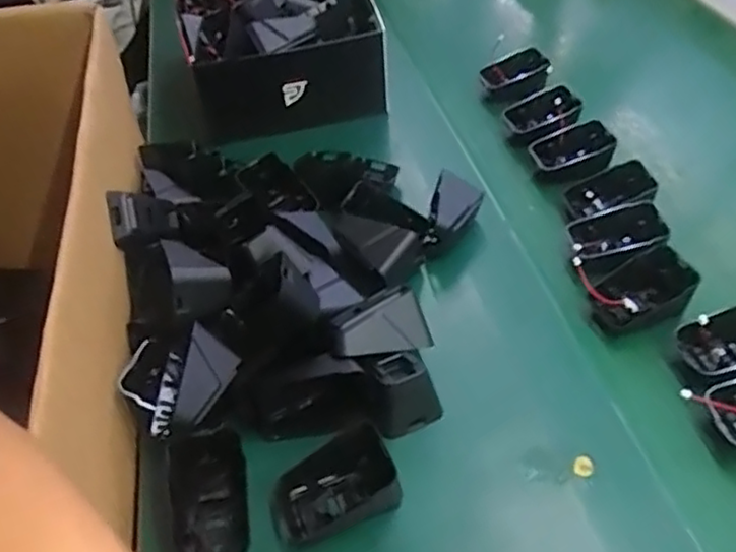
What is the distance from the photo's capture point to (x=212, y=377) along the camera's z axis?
1.360 feet

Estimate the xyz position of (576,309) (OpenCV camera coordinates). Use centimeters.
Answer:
(15.2, 2.4, 52.2)

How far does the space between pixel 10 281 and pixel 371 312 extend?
532 millimetres

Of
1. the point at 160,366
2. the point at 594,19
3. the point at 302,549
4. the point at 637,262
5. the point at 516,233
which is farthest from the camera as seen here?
the point at 594,19

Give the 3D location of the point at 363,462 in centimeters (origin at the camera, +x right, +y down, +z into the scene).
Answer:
(-0.3, 10.9, 42.0)

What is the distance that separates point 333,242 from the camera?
0.527m

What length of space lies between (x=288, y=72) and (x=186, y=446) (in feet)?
1.298

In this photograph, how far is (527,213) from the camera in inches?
23.77

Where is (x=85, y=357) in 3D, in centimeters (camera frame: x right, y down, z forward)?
(-17.0, 4.9, 42.3)

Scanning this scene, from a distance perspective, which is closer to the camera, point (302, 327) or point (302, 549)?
point (302, 549)

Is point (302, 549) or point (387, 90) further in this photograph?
point (387, 90)

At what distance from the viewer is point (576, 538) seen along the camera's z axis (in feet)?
1.294

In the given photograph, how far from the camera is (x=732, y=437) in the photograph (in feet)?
1.408

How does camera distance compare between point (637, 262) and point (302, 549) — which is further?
point (637, 262)

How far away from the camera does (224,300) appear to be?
0.456m

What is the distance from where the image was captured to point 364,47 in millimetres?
675

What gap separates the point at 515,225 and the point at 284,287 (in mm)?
253

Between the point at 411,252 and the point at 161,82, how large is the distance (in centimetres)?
57.6

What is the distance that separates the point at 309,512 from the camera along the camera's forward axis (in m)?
0.410

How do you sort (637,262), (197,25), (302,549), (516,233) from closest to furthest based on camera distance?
(302,549), (637,262), (516,233), (197,25)

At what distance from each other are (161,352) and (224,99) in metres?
0.321

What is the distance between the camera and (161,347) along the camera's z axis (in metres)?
0.452

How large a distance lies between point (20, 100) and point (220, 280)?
0.417 meters
